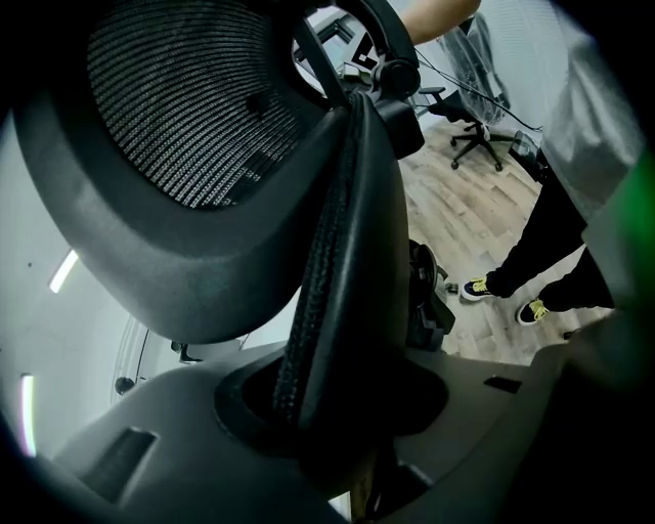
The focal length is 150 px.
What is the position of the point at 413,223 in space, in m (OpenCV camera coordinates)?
(0.719, -0.331, 1.149)

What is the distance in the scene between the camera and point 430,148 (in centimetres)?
130.9

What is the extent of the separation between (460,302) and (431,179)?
1.117m

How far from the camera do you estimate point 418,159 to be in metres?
1.402

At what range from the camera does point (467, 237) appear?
79.9 centimetres

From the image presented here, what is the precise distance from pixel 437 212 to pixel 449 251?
0.355 metres

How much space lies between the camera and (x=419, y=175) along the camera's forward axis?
4.257 ft

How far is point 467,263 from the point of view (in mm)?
762

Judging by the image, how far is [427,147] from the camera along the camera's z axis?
4.435 feet

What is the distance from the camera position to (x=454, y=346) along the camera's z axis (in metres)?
0.650

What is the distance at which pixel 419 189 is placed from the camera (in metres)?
1.234

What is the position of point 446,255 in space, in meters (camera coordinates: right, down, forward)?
(0.800, -0.057, 0.877)

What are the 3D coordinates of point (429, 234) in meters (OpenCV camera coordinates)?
(0.766, -0.216, 1.017)

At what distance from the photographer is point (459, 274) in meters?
0.783

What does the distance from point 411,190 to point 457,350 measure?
1356mm
